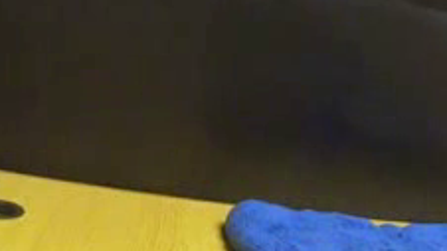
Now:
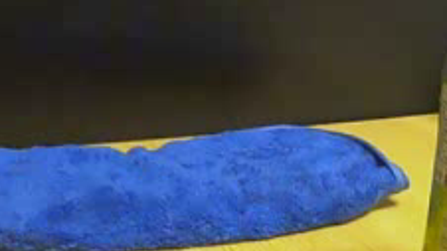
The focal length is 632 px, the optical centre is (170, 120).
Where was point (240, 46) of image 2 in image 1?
out of view
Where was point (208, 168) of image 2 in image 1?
out of view
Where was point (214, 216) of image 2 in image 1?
out of view
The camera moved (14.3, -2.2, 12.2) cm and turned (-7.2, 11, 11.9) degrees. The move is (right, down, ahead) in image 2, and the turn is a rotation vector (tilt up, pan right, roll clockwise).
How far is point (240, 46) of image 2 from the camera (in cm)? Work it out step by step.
Match in image 1: out of view, so can't triangulate
Estimated depth ≈ 56.2 cm
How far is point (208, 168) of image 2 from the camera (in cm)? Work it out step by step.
Match in image 1: out of view, so can't triangulate
Estimated depth ≈ 46.6 cm
